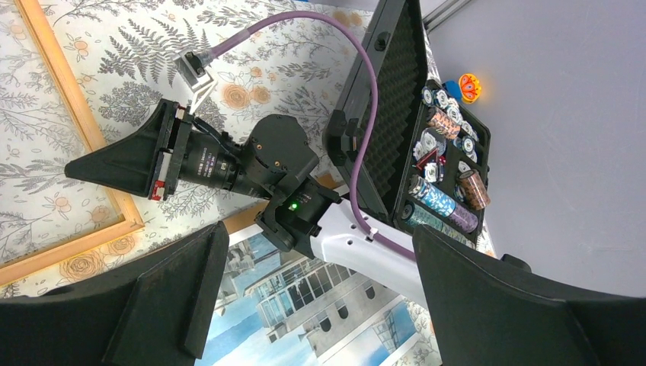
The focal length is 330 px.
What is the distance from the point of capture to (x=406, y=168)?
565 millimetres

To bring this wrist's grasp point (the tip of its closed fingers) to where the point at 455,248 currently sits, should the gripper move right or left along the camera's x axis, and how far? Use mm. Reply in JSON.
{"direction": "right", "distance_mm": 46}

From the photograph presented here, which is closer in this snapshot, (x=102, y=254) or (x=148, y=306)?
(x=148, y=306)

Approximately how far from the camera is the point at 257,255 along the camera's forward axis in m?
0.452

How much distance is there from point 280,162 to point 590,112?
0.630 m

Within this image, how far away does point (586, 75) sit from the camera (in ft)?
1.982

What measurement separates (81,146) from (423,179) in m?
0.495

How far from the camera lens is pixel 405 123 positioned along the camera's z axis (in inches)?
23.34

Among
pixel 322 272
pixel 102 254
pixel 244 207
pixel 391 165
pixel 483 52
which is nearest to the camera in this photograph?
pixel 102 254

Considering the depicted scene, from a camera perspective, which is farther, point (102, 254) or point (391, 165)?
point (391, 165)

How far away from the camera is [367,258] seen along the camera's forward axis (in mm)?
331

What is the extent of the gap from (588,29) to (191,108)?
69.6 centimetres

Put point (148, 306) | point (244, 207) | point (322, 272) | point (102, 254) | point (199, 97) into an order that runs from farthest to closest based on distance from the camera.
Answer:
point (322, 272), point (244, 207), point (102, 254), point (199, 97), point (148, 306)

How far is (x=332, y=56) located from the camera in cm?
60.6

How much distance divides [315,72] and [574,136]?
523 millimetres

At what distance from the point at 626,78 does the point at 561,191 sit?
0.756 feet

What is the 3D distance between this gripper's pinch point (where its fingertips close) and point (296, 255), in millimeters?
345

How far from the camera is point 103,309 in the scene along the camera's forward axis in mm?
66

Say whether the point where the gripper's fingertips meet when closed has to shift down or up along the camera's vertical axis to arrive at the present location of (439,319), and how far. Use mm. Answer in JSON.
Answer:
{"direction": "down", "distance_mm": 29}

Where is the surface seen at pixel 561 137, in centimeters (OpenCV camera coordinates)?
(48.0, -9.9, 65.8)

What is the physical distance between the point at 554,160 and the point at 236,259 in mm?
662

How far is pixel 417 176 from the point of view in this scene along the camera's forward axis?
56.7 centimetres

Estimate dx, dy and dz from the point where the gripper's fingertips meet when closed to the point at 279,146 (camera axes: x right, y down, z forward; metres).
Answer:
(-0.041, -0.057, 0.166)

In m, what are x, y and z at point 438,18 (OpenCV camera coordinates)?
(0.278, -0.410, 0.794)

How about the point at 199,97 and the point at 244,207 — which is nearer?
the point at 199,97

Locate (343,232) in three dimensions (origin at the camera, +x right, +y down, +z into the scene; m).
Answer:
(0.019, 0.049, 0.345)

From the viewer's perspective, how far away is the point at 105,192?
37.7cm
